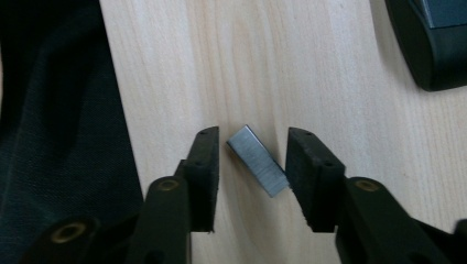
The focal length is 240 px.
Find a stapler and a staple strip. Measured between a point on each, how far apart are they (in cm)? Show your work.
Stapler: at (432, 42), depth ≈ 9.9 cm
Staple strip: at (257, 161), depth ≈ 11.0 cm
Difference across the image ≈ 8.8 cm
Depth difference = 11.0 − 9.9 = 1.1 cm
Total distance = √(difference across the image² + depth difference²) = √(8.8² + 1.1²) = 8.9 cm
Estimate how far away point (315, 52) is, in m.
0.116
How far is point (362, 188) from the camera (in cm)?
6.5
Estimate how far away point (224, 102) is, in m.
0.118
